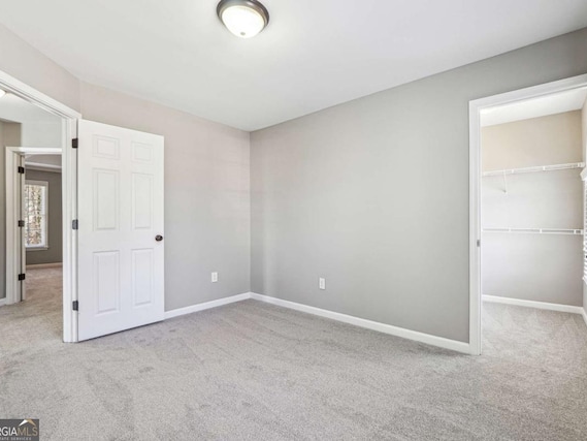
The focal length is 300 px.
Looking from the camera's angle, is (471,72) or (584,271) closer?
(471,72)

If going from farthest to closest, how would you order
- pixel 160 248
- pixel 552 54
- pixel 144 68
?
pixel 160 248, pixel 144 68, pixel 552 54

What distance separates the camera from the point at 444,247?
8.96 ft

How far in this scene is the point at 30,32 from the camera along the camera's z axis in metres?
2.30

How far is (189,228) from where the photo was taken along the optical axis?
3915 millimetres

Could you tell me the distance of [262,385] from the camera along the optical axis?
2.13m

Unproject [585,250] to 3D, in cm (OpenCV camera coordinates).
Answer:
(348, 36, 350)

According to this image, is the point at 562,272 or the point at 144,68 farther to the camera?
the point at 562,272

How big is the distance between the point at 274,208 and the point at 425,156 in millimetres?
2141

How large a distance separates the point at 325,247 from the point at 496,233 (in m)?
2.62

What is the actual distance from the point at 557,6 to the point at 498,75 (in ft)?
1.97

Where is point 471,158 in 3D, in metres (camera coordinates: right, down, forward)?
(1.53, -0.53, 2.56)

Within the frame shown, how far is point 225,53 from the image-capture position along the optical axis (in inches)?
98.3

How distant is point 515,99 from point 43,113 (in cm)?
545

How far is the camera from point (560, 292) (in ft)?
12.2

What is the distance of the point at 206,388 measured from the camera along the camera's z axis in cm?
210

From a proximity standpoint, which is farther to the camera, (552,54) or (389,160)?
(389,160)

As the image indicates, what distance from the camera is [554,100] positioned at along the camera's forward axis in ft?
11.1

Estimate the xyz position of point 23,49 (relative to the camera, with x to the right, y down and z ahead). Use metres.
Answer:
(-2.06, -1.31, 2.38)

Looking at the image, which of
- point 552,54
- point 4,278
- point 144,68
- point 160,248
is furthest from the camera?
point 4,278

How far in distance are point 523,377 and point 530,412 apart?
474 millimetres

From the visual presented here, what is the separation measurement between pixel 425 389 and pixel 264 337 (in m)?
1.55

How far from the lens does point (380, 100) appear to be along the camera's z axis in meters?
3.17
